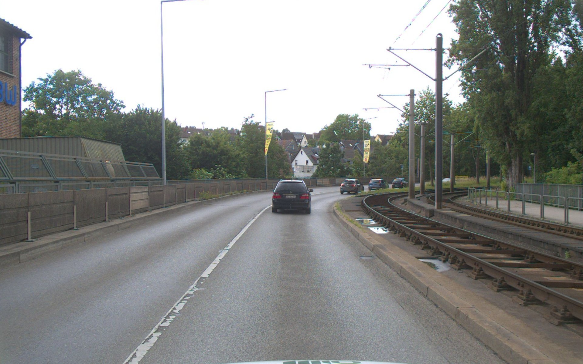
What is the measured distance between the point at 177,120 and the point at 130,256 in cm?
4198

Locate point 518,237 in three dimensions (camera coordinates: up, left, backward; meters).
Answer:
(-1.31, -5.18, -11.43)

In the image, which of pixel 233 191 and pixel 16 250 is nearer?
pixel 16 250

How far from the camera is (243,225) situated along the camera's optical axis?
53.7 feet

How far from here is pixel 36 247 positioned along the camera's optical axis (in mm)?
9049

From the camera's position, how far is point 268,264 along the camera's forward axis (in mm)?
9022

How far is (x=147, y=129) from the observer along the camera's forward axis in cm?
4771

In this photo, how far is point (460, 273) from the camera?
301 inches

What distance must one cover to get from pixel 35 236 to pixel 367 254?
22.4ft

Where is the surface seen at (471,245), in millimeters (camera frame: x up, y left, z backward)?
(-1420, -3923, -10989)

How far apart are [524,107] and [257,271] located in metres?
37.3

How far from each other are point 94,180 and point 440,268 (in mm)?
13219

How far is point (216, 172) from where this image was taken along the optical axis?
5339cm

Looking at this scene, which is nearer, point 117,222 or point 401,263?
point 401,263

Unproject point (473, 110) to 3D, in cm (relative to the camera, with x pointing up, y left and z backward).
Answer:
(558, -1510, -4169)

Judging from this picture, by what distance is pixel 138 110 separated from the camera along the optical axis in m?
49.7

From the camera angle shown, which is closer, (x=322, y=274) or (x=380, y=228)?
(x=322, y=274)

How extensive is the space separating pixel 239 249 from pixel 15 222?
4.34 m

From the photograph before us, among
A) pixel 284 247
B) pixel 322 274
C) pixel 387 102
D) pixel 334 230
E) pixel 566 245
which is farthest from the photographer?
pixel 387 102

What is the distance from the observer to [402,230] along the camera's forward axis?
1295 cm

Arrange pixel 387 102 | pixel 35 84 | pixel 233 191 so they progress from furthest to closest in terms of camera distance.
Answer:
pixel 35 84 → pixel 233 191 → pixel 387 102

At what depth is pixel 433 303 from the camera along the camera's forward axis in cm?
627

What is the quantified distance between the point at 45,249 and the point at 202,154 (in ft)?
152
